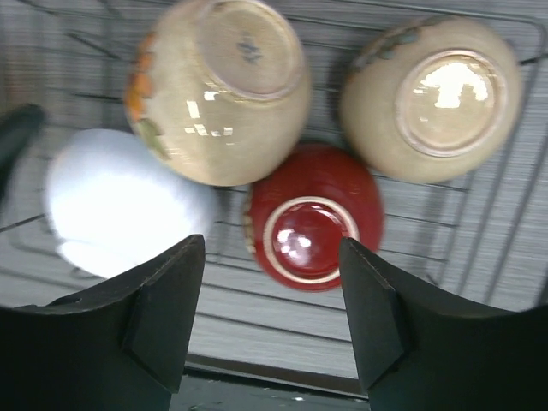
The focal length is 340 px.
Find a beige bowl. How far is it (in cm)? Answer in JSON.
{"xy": [431, 98], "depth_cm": 18.5}
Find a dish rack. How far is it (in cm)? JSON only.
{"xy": [471, 233], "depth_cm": 28.7}
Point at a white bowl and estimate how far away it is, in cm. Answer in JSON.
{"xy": [118, 207], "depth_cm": 20.8}
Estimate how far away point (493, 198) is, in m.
0.277
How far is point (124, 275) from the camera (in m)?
0.095
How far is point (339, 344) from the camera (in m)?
0.334
